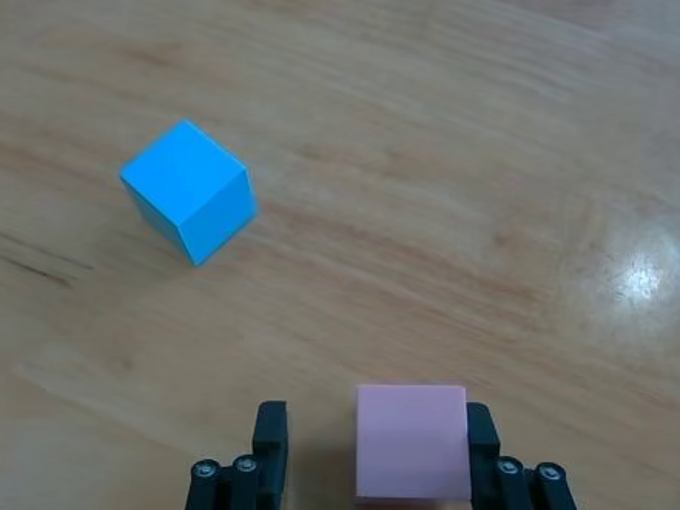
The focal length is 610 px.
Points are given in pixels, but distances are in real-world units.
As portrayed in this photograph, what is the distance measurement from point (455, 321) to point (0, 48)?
0.730 ft

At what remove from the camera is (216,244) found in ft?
0.710

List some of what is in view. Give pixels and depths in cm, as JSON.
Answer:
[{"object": "pink block", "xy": [410, 441], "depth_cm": 15.7}]

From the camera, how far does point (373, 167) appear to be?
235mm

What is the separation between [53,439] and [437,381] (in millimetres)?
125

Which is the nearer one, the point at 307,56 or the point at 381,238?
the point at 381,238

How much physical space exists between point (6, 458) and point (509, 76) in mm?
235

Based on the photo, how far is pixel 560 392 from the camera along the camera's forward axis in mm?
198

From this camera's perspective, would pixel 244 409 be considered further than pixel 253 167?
No

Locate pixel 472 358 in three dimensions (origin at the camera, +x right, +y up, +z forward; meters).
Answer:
(0.045, -0.035, 0.203)

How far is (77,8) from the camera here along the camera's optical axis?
27.0 centimetres

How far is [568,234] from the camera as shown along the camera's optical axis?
0.224 meters

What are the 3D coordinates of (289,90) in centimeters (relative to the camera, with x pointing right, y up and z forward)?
(-2.1, 6.8, 25.1)

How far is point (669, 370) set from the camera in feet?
0.663

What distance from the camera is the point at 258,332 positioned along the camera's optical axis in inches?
8.10

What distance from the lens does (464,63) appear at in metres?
0.259

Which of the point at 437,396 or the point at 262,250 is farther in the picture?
the point at 262,250

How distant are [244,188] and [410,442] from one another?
101mm
